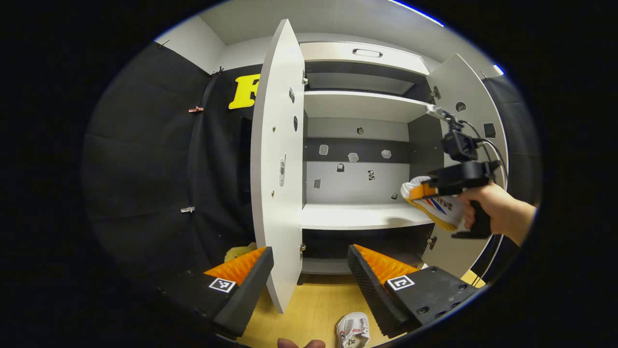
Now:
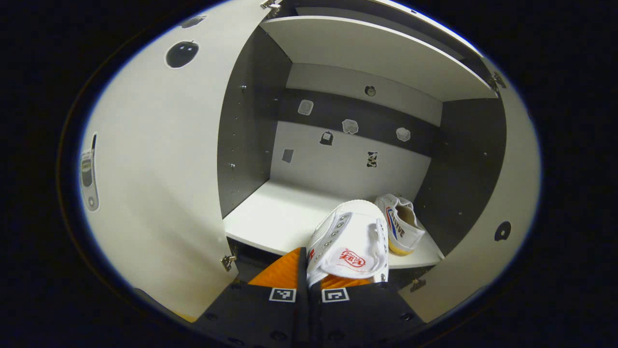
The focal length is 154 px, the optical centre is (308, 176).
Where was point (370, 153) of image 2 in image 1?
[369, 171]
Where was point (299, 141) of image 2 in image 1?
[323, 173]
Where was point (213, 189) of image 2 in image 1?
[300, 195]
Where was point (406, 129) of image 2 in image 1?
[387, 150]
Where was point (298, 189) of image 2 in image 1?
[329, 204]
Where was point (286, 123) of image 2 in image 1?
[312, 162]
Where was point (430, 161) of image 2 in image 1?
[409, 166]
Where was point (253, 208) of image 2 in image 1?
[309, 214]
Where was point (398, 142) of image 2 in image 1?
[385, 159]
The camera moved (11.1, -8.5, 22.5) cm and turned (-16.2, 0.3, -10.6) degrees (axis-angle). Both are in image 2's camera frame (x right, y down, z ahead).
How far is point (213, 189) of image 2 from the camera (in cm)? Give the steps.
In image 1: (300, 195)
Lens distortion: too large to triangulate
Estimated depth ~ 19.1 cm
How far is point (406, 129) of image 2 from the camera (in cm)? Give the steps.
In image 1: (387, 150)
Lens distortion: too large to triangulate
Estimated depth ~ 36.9 cm
